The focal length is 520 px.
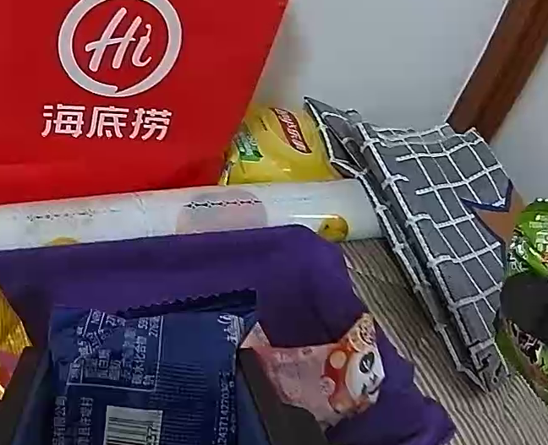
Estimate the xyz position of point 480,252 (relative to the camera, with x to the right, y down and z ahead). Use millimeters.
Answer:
(230, 31, 540)

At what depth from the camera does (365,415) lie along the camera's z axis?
341 mm

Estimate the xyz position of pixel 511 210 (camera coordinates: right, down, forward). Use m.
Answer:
(0.303, -0.015, 0.607)

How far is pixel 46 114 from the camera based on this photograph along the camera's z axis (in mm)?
330

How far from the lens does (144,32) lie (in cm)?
32.2

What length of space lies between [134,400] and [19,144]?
11.64 inches

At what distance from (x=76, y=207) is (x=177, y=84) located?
0.376 ft

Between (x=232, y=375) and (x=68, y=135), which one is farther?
(x=68, y=135)

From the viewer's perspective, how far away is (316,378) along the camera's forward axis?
1.018 feet

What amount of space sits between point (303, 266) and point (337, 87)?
27.5 centimetres

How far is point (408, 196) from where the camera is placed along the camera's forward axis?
47.4 centimetres

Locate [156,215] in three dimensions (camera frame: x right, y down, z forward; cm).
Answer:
(-8.6, -0.5, 37.2)

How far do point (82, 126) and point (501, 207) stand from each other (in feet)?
1.634

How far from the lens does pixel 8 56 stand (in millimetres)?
287

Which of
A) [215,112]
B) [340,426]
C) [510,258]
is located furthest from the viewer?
[215,112]

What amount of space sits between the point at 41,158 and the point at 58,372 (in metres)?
0.293

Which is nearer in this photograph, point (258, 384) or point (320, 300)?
point (258, 384)

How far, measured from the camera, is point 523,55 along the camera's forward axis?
2.171 feet

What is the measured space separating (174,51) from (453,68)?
0.488m

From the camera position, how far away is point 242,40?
0.360 meters

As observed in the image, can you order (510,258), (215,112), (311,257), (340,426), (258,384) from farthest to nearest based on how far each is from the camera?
(311,257), (215,112), (340,426), (510,258), (258,384)

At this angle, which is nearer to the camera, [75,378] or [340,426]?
[75,378]

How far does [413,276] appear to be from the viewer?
478 millimetres
